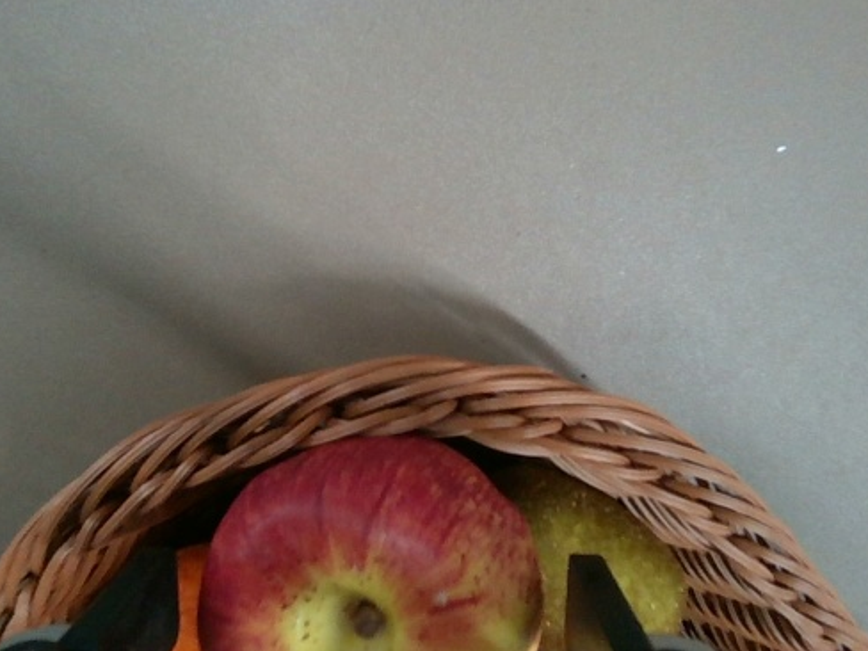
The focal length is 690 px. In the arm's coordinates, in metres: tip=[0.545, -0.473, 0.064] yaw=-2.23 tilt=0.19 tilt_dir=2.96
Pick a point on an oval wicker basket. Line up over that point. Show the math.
Oval wicker basket: at (760, 602)
Spot straight below the gripper: (373, 595)
Offset right in the image ≈ 0.105 m
Offset up in the image ≈ -0.018 m
Image right, in the arm's axes = (cos(yaw), sin(yaw)) = (cos(-2.23), sin(-2.23)) = (-0.612, -0.790)
Image up, in the arm's axes = (-sin(yaw), cos(yaw)) = (0.790, -0.612)
Move = offset right * image right + offset up * image up = 0.105 * (-0.612, -0.790) + (-0.018) * (0.790, -0.612) = (-0.078, -0.072) m
Goal = tip + move = (0.545, -0.473) + (-0.078, -0.072) = (0.467, -0.545) m
Distance to move = sqrt((-0.078)^2 + (-0.072)^2) = 0.106 m
Lined up before the move (within 0.02 m)? 0.106 >= 0.02, so no
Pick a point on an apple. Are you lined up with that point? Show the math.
Apple: at (369, 612)
Spot straight below the gripper: (373, 595)
Offset right in the image ≈ 0.000 m
Offset up in the image ≈ 0.015 m, ignoring height (the point only appears below the landing spot because of the viewpoint)
Image right, in the arm's axes = (cos(yaw), sin(yaw)) = (cos(-2.23), sin(-2.23)) = (-0.612, -0.790)
Image up, in the arm's axes = (-sin(yaw), cos(yaw)) = (0.790, -0.612)
Move = offset right * image right + offset up * image up = 0.000 * (-0.612, -0.790) + 0.015 * (0.790, -0.612) = (0.012, -0.009) m
Goal = tip + move = (0.545, -0.473) + (0.012, -0.009) = (0.557, -0.482) m
Distance to move = sqrt(0.012^2 + (-0.009)^2) = 0.015 m
Lined up (within 0.02 m)? 0.015 < 0.02, so yes
